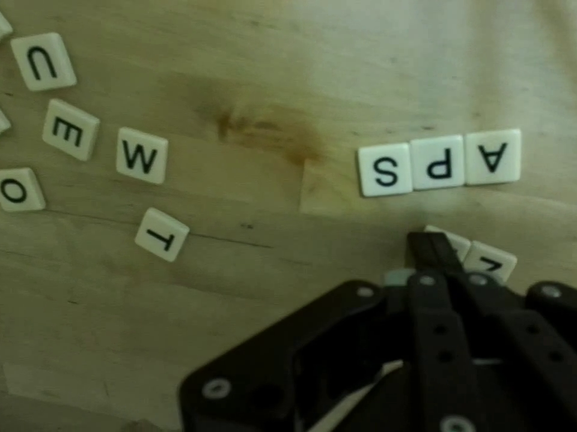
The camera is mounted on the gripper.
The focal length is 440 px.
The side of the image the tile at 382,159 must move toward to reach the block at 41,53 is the left.
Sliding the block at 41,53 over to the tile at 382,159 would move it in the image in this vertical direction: down.
